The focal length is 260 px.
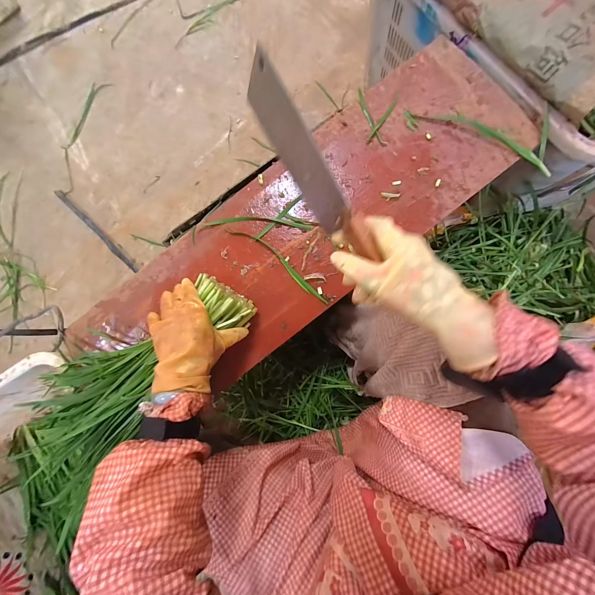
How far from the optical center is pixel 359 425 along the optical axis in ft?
1.84

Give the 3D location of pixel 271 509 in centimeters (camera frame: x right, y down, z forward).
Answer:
(-3.8, 31.4, 38.9)

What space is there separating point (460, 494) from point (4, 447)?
40.85 inches

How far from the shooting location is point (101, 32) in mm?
1042

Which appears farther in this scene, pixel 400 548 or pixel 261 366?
pixel 261 366

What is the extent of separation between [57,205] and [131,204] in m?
0.28

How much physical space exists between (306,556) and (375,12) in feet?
3.67

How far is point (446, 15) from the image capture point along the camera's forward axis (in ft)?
1.59

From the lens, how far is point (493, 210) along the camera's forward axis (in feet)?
2.05

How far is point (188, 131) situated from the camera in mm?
939

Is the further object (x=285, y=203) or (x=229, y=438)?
(x=229, y=438)

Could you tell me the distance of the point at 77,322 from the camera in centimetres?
51.2

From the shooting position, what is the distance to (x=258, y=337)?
468mm

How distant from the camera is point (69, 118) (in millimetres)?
997

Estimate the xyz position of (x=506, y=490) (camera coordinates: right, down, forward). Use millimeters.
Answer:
(245, 226, 308)

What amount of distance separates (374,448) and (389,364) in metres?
0.17

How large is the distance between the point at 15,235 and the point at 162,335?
1.08 meters

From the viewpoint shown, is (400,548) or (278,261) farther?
(278,261)

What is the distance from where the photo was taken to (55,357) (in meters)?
0.49

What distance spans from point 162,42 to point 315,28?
1.897 ft

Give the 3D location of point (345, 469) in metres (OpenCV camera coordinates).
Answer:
(0.073, 0.260, 0.397)

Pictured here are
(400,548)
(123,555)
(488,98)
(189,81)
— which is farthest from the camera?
(189,81)

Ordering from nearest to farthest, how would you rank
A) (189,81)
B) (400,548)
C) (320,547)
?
(400,548), (320,547), (189,81)
